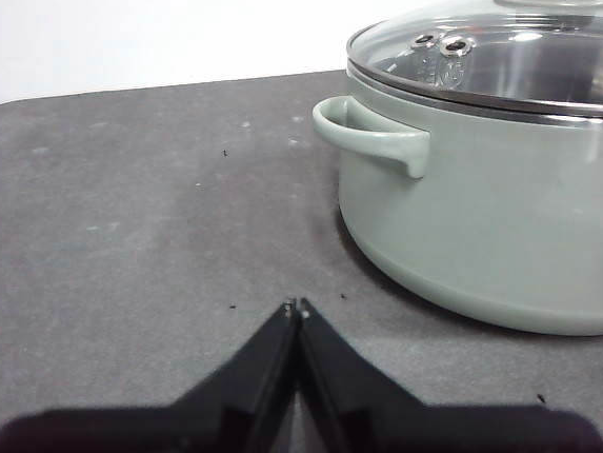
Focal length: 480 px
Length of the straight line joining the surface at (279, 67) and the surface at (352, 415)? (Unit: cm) 75.2 cm.
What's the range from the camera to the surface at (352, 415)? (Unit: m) 0.067 m.
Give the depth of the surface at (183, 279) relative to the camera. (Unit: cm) 33.5 cm.
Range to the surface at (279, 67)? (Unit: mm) 763 mm.
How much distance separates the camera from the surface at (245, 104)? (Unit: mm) 644 mm.
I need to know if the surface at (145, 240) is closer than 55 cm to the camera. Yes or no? Yes.
